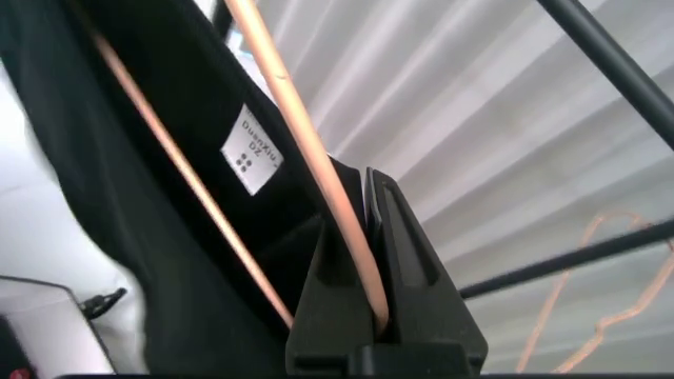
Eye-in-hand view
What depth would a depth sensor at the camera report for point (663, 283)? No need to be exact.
80 centimeters
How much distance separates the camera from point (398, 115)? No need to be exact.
122 centimeters
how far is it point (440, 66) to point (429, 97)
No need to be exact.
10 centimeters
